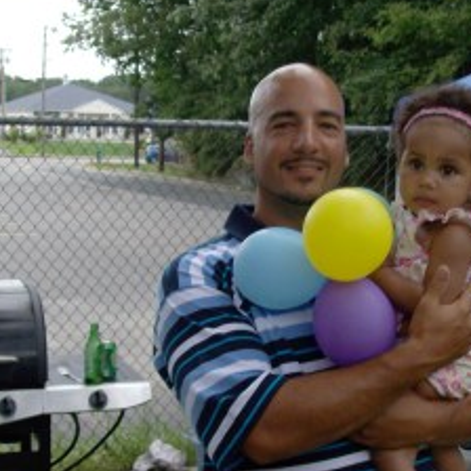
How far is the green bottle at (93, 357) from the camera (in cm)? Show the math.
Endpoints: (92, 322), (92, 384)
Physical size ~ 22.3 cm
Size in the image = 384 - 322 = 62 px
Focal length ~ 1050 px
Depth = focal length * physical size / size in the image = 1050 * 22.3 / 62 = 377.7 cm
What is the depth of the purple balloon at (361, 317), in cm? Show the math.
Endpoints: (355, 281), (355, 364)
Physical size ~ 12.9 cm
Size in the image = 364 - 281 = 83 px
Depth = focal length * physical size / size in the image = 1050 * 12.9 / 83 = 163.2 cm
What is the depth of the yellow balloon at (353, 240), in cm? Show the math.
Endpoints: (348, 187), (348, 282)
Physical size ~ 14.9 cm
Size in the image = 282 - 187 = 95 px
Depth = focal length * physical size / size in the image = 1050 * 14.9 / 95 = 164.7 cm
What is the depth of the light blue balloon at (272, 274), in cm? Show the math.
Endpoints: (232, 279), (324, 279)
Physical size ~ 14.2 cm
Size in the image = 324 - 232 = 92 px
Depth = focal length * physical size / size in the image = 1050 * 14.2 / 92 = 162.1 cm
